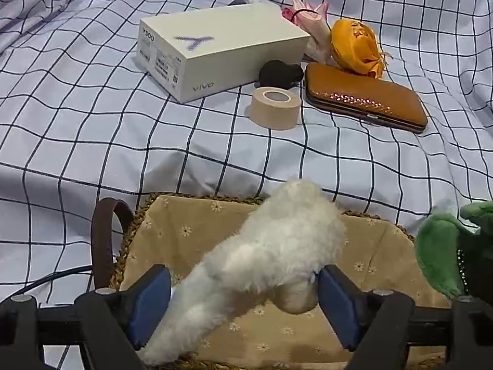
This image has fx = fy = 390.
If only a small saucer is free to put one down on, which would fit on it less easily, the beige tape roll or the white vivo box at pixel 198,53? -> The white vivo box.
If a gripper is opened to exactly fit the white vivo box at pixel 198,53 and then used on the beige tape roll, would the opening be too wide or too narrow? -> Too wide.
